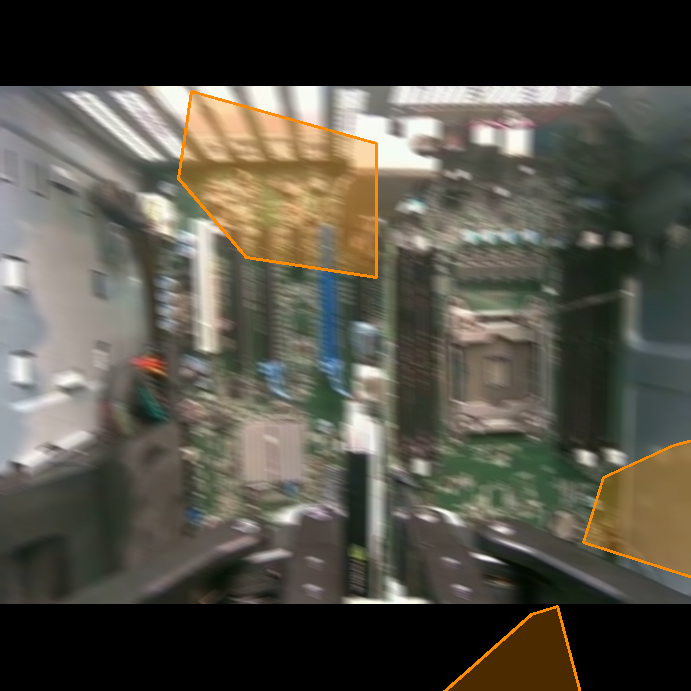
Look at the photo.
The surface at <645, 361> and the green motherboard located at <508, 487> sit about 12.6 centimetres from each other.
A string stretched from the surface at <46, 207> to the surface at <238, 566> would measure 18.5 centimetres.
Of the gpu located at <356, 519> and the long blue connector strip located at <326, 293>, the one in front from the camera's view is the gpu.
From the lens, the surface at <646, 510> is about 28.1 centimetres away.
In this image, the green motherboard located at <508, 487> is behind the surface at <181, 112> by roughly 9.6 centimetres.
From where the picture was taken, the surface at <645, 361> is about 28.0 centimetres away.
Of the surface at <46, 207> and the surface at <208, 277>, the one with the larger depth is the surface at <208, 277>.
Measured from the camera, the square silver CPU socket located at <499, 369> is 29.6 centimetres away.
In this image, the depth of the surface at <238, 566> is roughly 9.1 centimetres.
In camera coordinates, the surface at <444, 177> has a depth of 28.2 centimetres.
